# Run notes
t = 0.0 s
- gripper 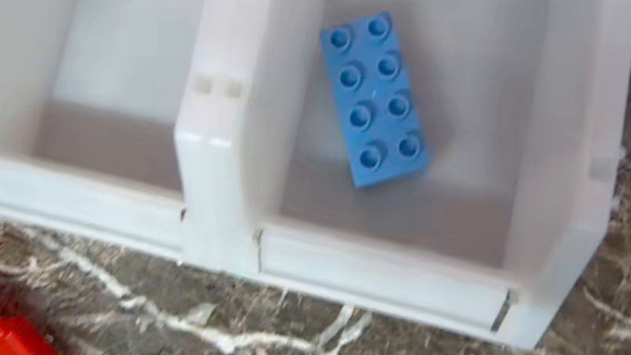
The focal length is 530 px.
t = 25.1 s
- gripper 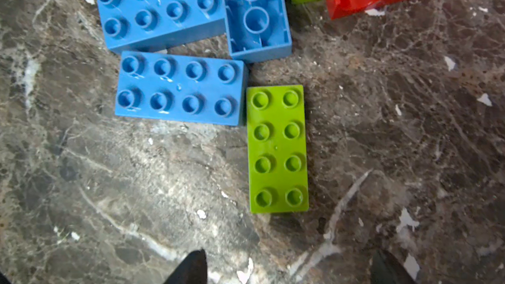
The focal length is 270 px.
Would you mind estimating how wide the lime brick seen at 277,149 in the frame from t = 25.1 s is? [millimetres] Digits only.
31

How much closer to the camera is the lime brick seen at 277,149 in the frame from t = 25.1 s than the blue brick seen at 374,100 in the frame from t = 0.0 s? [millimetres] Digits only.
69

